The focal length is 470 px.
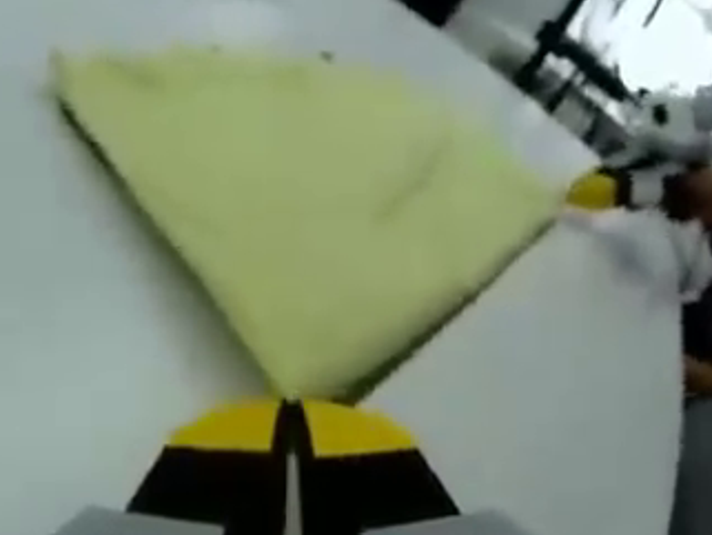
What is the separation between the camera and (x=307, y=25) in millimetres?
435

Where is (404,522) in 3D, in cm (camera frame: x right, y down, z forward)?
(0.9, 4.3, 7.1)

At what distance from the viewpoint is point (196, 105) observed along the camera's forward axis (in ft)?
0.716

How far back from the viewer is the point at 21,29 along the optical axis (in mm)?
199

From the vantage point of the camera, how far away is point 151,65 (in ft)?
0.752

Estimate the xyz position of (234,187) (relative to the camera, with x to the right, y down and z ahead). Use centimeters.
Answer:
(-5.0, -3.3, 18.7)

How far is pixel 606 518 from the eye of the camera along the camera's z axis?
178 mm

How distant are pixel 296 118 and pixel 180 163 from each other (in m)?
0.097

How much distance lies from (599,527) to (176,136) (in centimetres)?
26.6

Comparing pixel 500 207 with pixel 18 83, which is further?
pixel 500 207

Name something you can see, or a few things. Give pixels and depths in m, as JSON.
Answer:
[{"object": "yellow garment", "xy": [313, 192], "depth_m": 0.214}]

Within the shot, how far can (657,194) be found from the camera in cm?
37.8

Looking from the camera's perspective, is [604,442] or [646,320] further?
[646,320]

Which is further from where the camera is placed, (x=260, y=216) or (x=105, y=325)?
(x=260, y=216)

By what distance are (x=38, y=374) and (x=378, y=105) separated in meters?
0.299

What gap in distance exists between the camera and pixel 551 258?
0.327 m

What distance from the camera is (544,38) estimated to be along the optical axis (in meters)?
0.915

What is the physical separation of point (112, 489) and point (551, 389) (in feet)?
0.658
